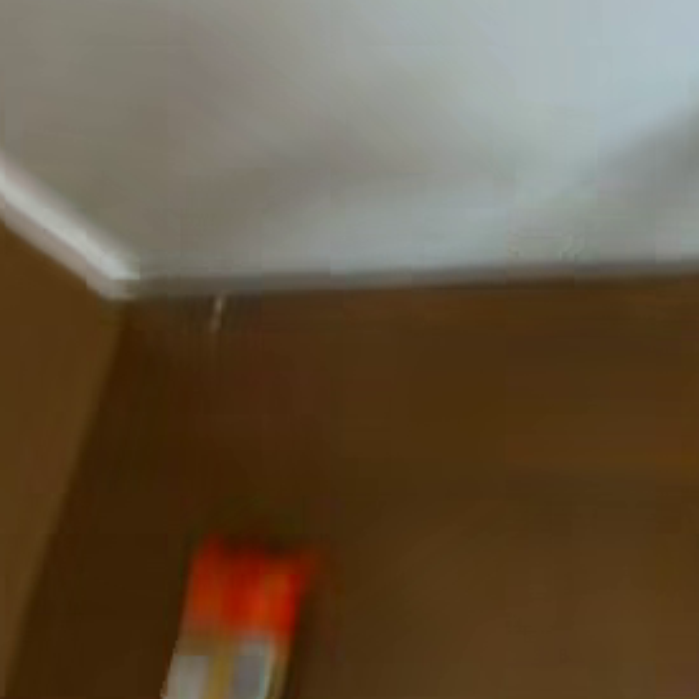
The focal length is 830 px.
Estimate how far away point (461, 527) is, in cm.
54.4
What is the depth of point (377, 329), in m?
0.640
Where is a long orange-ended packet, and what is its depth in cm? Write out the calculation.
Position in the image: (230, 672)
Edge pixels: (170, 666), (283, 688)
Apparent size = √((283 - 170)² + (688 - 666)²) = 115 px
True size ≈ 7.9 cm
Distance from the camera = focal length × true size / apparent size = 830 × 7.9 / 115 = 57.0 cm
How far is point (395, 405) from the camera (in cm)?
60.5
